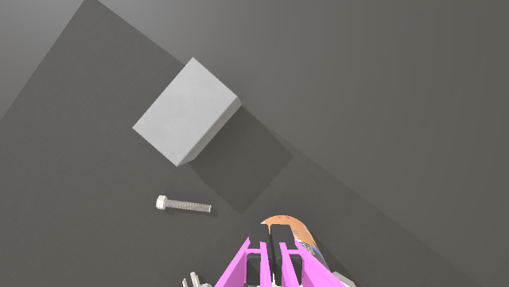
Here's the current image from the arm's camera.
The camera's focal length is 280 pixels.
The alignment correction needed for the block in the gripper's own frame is 2.4 inches to the left and 2.3 inches up.
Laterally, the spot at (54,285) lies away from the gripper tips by 8.8 inches to the left.
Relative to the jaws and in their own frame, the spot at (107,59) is 6.3 inches to the left, 4.6 inches up and 6.8 inches forward.
